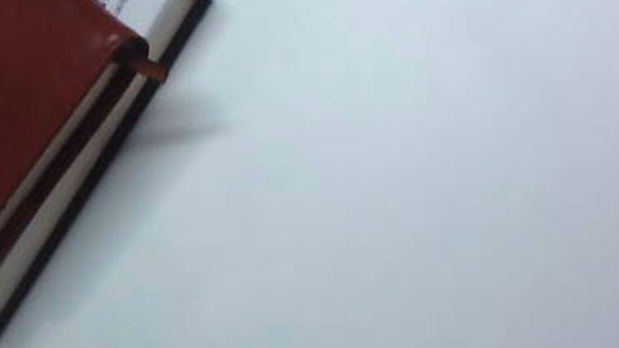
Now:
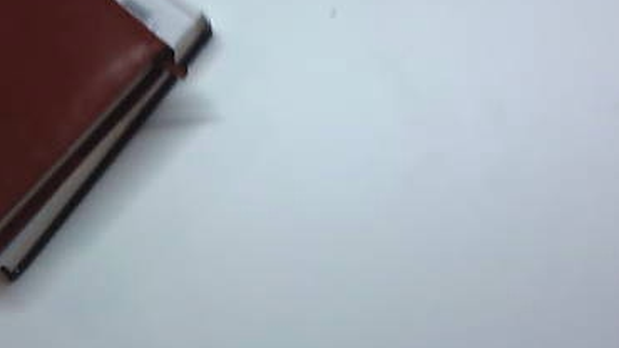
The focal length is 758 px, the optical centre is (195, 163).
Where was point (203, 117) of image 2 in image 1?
[210, 126]
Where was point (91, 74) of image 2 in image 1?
[30, 90]
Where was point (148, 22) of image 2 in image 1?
[107, 2]
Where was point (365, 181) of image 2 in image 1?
[457, 219]
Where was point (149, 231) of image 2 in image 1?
[146, 300]
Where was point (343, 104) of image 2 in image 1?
[414, 96]
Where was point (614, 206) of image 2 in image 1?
out of view
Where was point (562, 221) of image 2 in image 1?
out of view
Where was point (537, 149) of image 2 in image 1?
out of view
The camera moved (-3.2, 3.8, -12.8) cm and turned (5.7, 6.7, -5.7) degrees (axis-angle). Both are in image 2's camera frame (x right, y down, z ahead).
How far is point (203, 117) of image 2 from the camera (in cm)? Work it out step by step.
Match in image 1: (210, 126)
Lens distortion: small
With the camera's turn undone = (210, 126) rotated by (-5.7, -6.7, 5.7) degrees = (121, 199)
Shift in x = 121 - 203 = -82 px
Pixels from centre = 121 - 195 = -74 px
Depth = (focal length * move right - pixels from centre * move ahead) / shift = (758 * (-3.2) - (-74) * (-12.8)) / (-82) = (-2425.6 - 947.2) / (-82) = -3372.8 / (-82) = 41.1 cm
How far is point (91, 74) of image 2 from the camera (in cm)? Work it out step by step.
Match in image 1: (30, 90)
Lens distortion: small
With the camera's turn undone = (30, 90) rotated by (-5.7, -6.7, 5.7) degrees = (-60, 144)
Shift in x = -60 - 91 = -151 px
Pixels from centre = -60 - 195 = -255 px
Depth = (focal length * move right - pixels from centre * move ahead) / shift = (758 * (-3.2) - (-255) * (-12.8)) / (-151) = (-2425.6 - 3264) / (-151) = -5689.6 / (-151) = 37.7 cm
